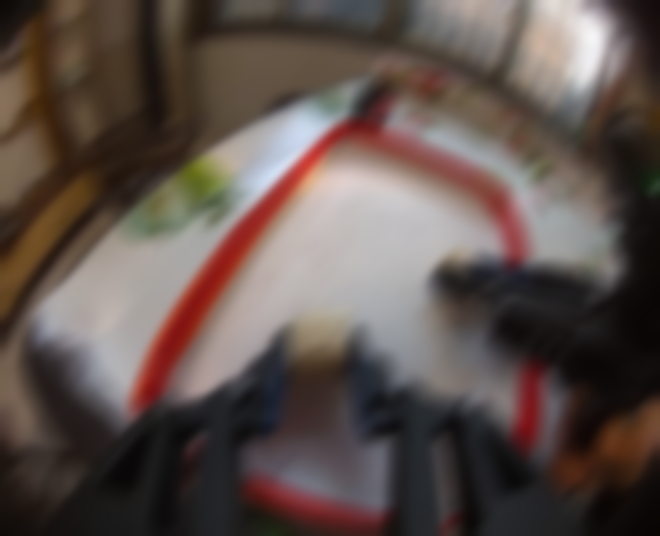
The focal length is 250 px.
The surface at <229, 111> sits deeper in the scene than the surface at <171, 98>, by 0.303m.
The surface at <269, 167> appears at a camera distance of 0.217m.
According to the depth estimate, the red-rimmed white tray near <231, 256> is 0.133m from the camera.
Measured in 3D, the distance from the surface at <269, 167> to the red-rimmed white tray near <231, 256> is 0.120m.
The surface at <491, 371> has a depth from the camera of 0.131m.
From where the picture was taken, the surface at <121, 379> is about 0.099m away.
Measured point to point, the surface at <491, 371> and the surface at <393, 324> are 0.081m apart.
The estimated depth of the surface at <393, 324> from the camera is 0.144m.
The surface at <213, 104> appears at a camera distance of 1.490m.
